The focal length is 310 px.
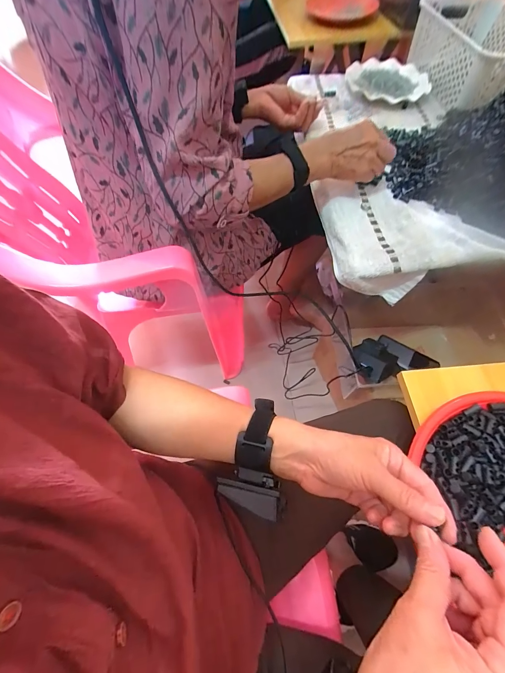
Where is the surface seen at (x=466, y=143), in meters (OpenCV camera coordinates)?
(0.370, -0.334, 0.529)

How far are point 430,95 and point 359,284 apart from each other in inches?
20.74

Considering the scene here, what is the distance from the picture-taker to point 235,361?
77.4 cm

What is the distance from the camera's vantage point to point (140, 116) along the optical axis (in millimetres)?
333

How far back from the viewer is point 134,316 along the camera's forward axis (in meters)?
0.661

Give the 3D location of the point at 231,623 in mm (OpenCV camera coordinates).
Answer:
(-19, 267, 284)

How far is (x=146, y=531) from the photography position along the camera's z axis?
0.213 m

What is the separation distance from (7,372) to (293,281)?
0.706 meters

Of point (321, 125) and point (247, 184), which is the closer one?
point (247, 184)

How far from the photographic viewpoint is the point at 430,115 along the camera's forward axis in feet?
2.166

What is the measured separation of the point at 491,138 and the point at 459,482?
0.568 m

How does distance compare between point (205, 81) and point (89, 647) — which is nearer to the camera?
point (89, 647)

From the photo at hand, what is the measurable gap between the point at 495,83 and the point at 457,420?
664 millimetres

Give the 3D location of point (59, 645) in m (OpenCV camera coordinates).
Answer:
(-0.112, 0.178, 0.176)

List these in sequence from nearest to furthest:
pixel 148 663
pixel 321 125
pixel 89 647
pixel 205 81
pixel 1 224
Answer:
pixel 89 647, pixel 148 663, pixel 205 81, pixel 1 224, pixel 321 125

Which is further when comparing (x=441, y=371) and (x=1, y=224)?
(x=1, y=224)

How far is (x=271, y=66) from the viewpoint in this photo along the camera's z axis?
888mm

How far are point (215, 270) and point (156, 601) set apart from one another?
1.524 ft

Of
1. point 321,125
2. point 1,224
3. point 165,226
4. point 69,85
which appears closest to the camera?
point 69,85

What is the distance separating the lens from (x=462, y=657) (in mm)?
164

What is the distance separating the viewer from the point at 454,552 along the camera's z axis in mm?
217

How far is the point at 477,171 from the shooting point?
510 millimetres

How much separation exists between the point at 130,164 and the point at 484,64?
0.677 m
